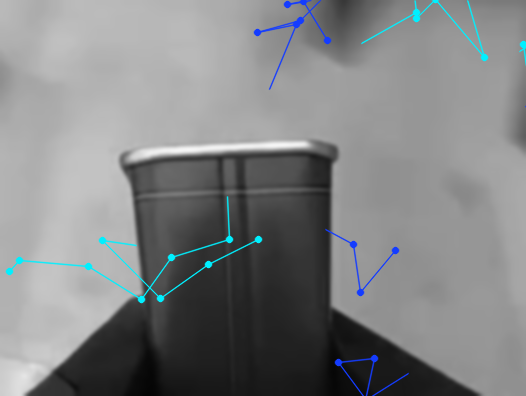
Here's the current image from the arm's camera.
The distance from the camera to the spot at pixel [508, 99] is 51.8 centimetres.
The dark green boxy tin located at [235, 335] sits 8.2 centimetres from the camera.
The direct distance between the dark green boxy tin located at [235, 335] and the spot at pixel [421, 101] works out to 44.7 centimetres.
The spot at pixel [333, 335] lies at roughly 8.9 centimetres from the camera.
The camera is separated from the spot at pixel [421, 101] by 50.0 centimetres.
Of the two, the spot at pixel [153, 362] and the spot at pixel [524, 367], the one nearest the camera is the spot at pixel [153, 362].
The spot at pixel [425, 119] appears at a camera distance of 49.3 centimetres.
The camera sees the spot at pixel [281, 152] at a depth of 8.4 centimetres.
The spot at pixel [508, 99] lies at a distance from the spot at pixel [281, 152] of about 48.1 centimetres.
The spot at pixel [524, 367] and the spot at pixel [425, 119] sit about 19.6 centimetres from each other.
